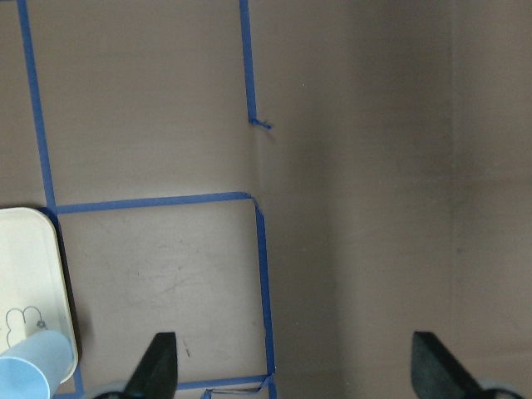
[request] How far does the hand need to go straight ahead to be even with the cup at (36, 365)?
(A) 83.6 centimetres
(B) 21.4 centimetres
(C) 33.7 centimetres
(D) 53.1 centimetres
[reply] B
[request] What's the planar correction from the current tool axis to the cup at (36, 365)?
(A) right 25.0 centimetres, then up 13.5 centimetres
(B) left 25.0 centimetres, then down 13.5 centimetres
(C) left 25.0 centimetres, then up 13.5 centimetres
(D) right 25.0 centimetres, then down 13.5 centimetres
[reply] B
